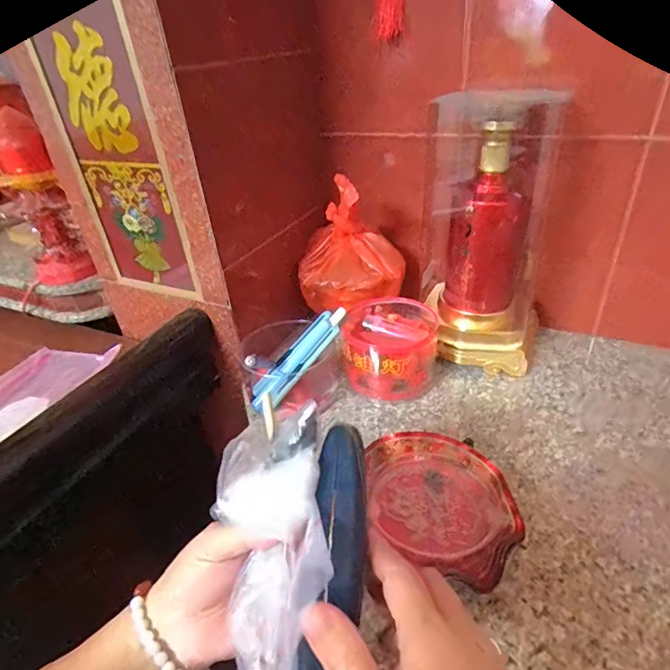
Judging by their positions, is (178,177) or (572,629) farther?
(178,177)

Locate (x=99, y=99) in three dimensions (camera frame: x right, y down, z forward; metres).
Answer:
(-0.238, -0.238, 0.463)

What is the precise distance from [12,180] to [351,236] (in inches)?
16.39

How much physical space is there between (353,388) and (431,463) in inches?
6.20

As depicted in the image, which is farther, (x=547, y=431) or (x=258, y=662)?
(x=547, y=431)

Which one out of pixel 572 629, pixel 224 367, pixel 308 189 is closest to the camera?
pixel 572 629

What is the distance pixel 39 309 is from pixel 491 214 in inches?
24.38

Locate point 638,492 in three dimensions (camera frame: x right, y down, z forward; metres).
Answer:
(0.278, 0.144, 0.417)

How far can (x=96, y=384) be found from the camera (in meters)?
0.46

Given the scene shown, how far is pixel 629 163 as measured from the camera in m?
0.50

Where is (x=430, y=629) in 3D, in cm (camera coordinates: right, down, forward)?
(4.5, 13.9, 21.6)

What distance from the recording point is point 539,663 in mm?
315

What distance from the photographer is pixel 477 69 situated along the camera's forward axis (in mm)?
535

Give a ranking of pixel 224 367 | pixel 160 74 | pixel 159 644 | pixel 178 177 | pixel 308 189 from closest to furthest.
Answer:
pixel 159 644 < pixel 160 74 < pixel 178 177 < pixel 224 367 < pixel 308 189

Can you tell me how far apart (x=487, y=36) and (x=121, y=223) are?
48.1cm

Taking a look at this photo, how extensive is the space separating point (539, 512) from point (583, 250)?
1.062 feet

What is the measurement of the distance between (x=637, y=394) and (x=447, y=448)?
254 mm

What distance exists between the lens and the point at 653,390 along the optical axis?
52.6 centimetres

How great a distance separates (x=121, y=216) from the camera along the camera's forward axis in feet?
1.75

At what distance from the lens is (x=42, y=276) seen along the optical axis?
0.63m

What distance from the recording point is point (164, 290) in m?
0.59

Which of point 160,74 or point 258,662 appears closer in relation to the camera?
point 258,662

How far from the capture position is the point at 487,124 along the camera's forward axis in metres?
0.48
